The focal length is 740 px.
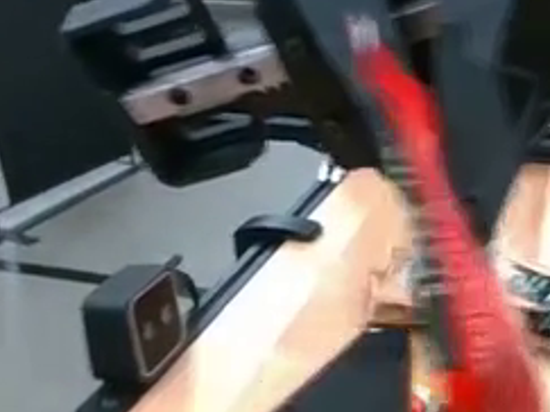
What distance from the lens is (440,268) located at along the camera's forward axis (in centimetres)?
10.9

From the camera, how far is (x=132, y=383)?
0.373 m

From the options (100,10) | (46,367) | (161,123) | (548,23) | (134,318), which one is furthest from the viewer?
(46,367)

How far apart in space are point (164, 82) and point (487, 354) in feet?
0.443

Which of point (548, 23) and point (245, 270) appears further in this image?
point (245, 270)

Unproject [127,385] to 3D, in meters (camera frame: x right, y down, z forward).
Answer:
(-0.069, 0.087, 0.374)

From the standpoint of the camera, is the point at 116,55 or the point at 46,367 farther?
the point at 46,367

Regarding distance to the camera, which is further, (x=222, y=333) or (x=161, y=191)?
(x=161, y=191)

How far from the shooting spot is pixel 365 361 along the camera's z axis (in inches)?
3.47

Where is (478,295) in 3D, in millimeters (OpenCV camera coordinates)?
(29, 13, 104)

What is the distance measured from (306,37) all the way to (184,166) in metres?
0.075

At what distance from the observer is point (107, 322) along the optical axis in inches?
14.33

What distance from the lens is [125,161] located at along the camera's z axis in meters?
3.357

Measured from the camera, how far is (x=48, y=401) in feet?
5.710

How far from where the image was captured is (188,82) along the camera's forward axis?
0.204m

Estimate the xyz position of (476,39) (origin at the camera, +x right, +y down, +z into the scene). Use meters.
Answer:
(0.041, -0.034, 0.148)

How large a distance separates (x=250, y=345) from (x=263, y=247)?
13.2cm

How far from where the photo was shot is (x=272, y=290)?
0.479 m

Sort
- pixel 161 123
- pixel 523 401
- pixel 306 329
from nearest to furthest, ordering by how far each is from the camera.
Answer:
pixel 523 401 → pixel 161 123 → pixel 306 329

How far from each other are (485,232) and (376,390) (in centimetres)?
6.1

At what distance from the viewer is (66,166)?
3.021 meters

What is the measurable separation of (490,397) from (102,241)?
2.534 meters

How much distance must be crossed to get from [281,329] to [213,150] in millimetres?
222
